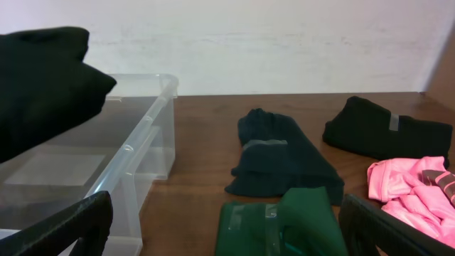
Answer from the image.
1. In which lateral direction, left or right, does the cloth at <379, 135> sit relative to the gripper?
Right
2. How far forward along the tool axis does the cloth at <379, 135> sit relative to the gripper's fingertips?
About 10.6 inches
